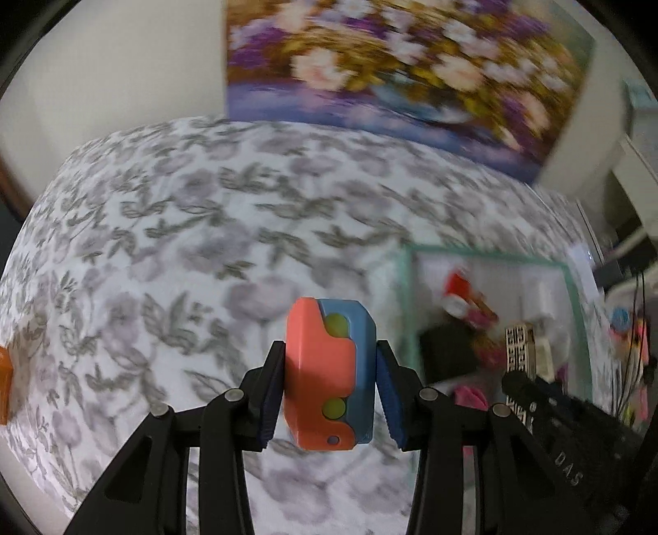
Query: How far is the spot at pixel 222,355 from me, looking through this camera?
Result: The spot at pixel 222,355 sits 20.0 centimeters from the camera.
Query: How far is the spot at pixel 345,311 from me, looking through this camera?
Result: The spot at pixel 345,311 sits 11.4 centimeters from the camera.
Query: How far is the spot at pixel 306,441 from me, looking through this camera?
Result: The spot at pixel 306,441 sits 9.5 centimeters from the camera.
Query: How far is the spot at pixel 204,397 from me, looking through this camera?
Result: The spot at pixel 204,397 sits 18.2 centimeters from the camera.
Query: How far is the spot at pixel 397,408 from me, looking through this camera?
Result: The spot at pixel 397,408 sits 7.8 centimeters from the camera.
